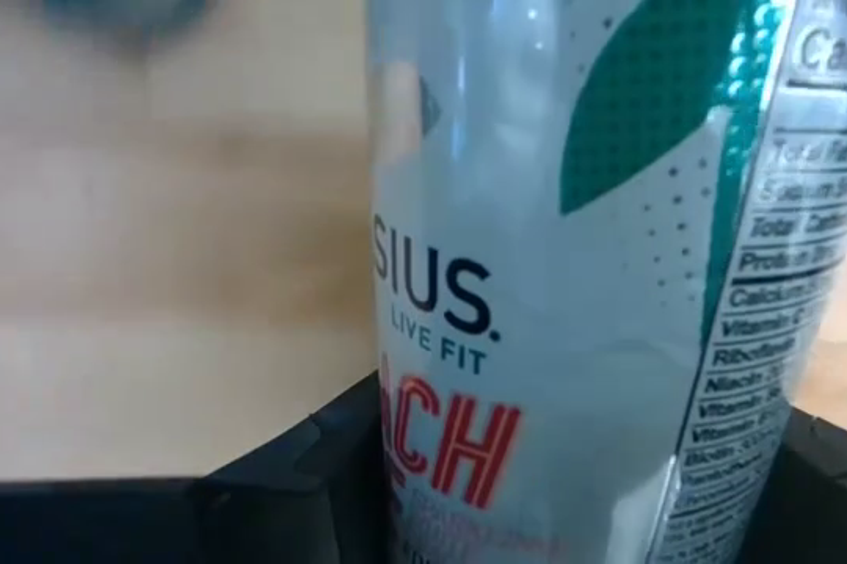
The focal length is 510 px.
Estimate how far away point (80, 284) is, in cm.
11.4
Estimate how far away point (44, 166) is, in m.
0.11
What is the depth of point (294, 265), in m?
0.12
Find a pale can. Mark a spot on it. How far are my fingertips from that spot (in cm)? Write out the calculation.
Where the fingertips would meet: at (545, 375), depth ≈ 11.0 cm
Pale can: at (588, 282), depth ≈ 4.3 cm
Forward = object depth − fingertip depth = 4.3 − 11.0 = -6.7 cm
Right of the fingertips ≈ -0.2 cm
Down from the fingertips ≈ -1.9 cm
Total distance = √(forward² + right² + down²) = √((-6.7)² + (-0.2)² + (-1.9)²) = 7.0 cm
